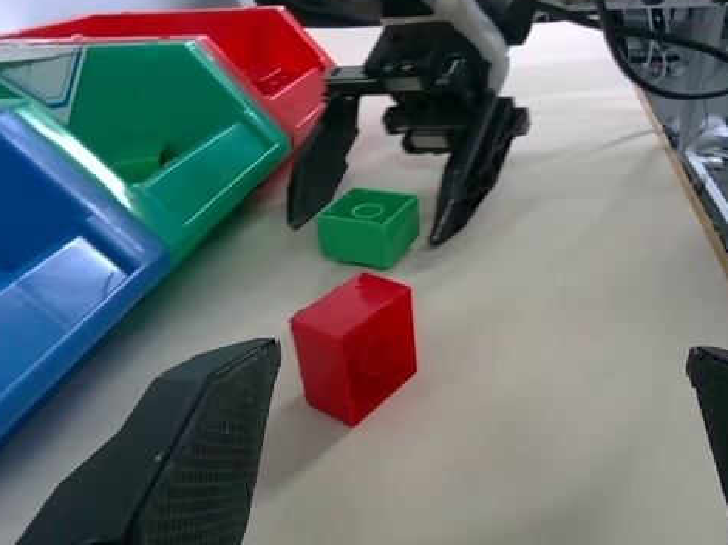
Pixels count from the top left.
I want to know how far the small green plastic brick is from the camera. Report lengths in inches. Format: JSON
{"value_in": 9.7}

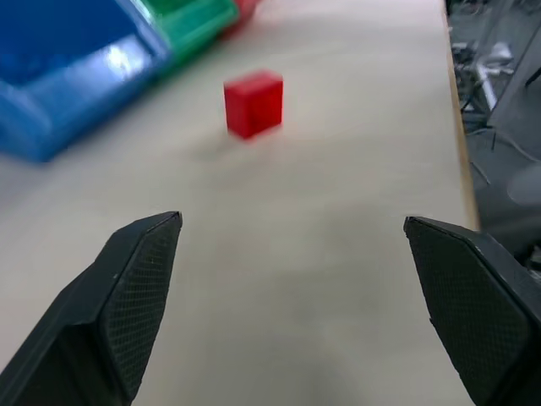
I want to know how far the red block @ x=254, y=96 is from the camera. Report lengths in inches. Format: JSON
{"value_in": 7.7}

